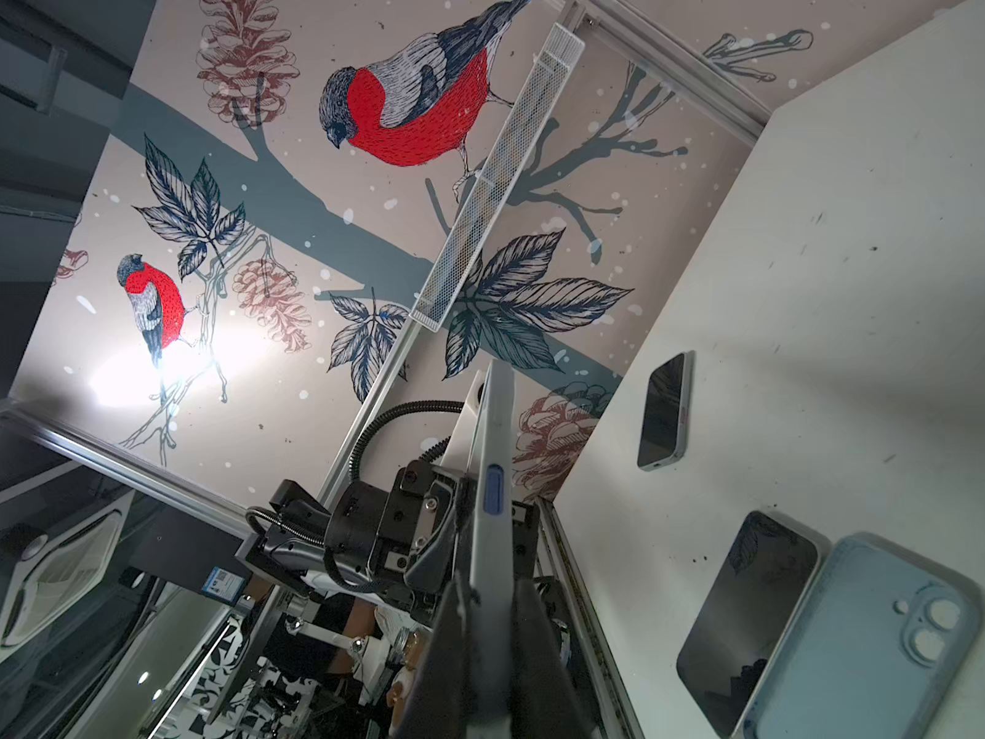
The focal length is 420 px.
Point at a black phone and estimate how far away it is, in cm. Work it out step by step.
Pixel: (746, 613)
Opposite edges: (698, 705), (791, 524)
Size in the image = √((791 - 698)² + (705 - 524)²) = 203 px
Actual size ≈ 15.0 cm
Depth = focal length · actual size / size in the image = 420 · 15.0 / 203 = 31.0 cm
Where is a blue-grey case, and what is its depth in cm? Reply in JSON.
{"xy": [873, 639], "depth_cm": 24.5}
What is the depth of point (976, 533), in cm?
22.7
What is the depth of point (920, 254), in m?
0.329
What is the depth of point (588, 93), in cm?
70.5
